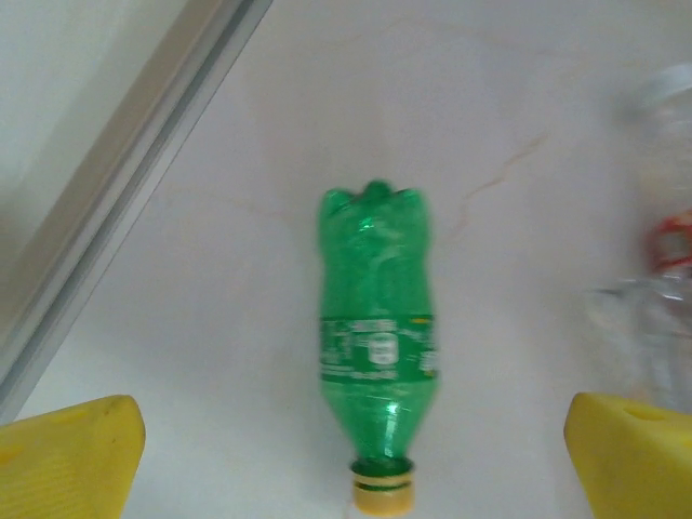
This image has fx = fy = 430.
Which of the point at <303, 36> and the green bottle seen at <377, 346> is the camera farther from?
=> the point at <303, 36>
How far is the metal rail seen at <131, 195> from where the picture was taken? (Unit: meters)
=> 0.268 meters
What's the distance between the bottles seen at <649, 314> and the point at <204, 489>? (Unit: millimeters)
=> 273 millimeters
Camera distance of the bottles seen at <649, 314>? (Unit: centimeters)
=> 24.2 centimeters
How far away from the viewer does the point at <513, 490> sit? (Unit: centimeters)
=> 24.0 centimeters
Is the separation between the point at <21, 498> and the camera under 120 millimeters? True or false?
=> true
